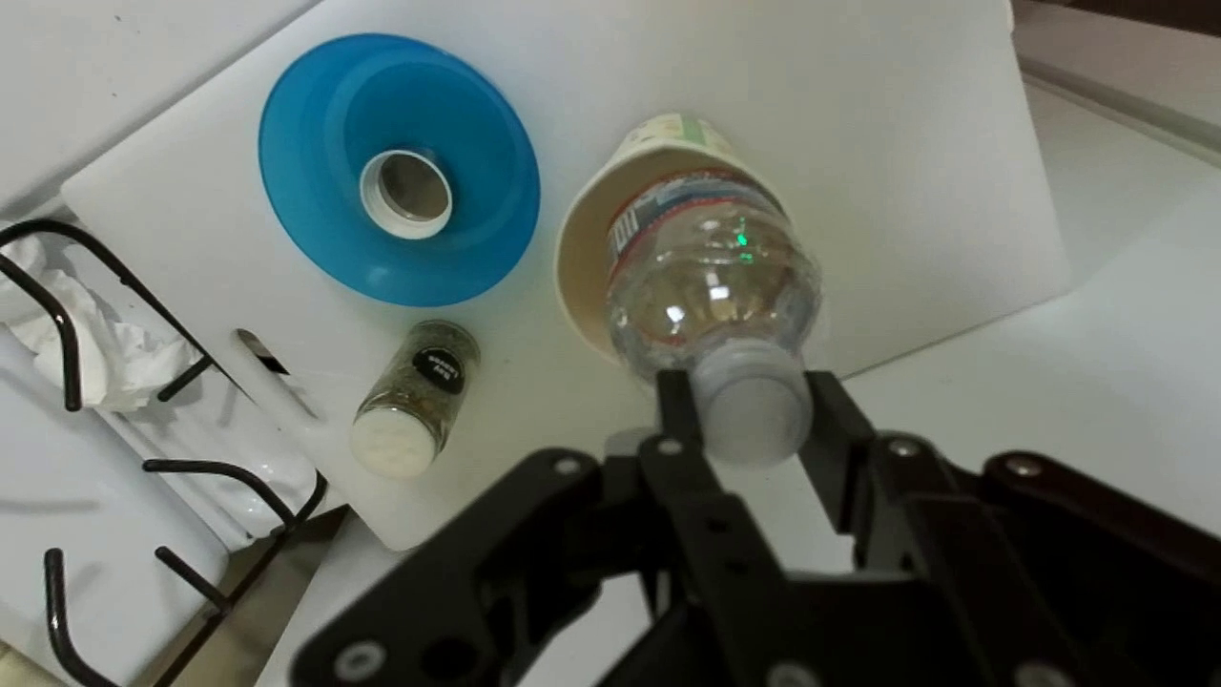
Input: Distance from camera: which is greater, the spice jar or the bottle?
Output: Comparing the spice jar with the bottle, the object at greater depth is the spice jar.
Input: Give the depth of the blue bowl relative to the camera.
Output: Looking through the camera, the blue bowl is about 32.4cm away.
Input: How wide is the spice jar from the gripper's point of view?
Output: To fit around the spice jar, the fingers should spread 4.1cm.
